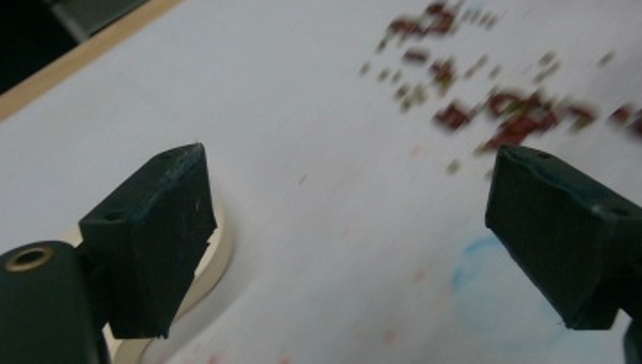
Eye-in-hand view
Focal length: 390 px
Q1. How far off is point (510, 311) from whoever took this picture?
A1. 15.1 centimeters

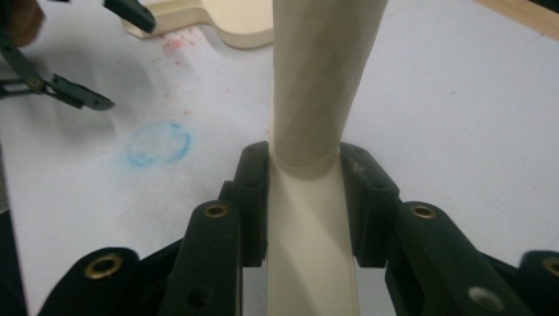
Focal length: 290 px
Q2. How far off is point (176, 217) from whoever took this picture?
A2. 19.1 centimeters

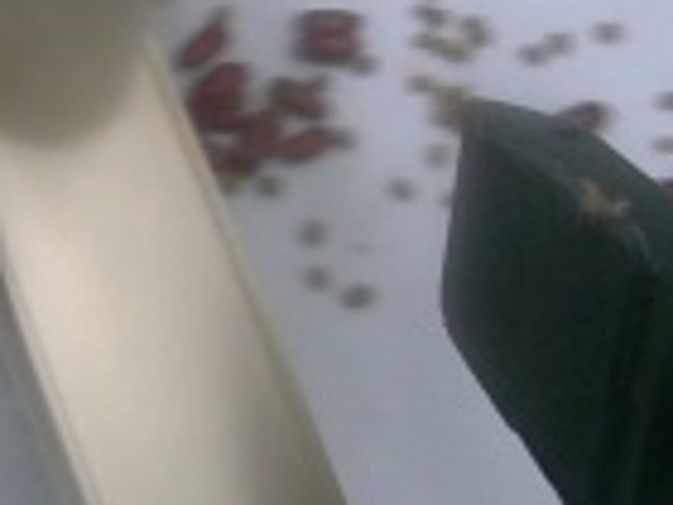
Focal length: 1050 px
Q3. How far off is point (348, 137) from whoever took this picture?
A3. 24.7 centimeters

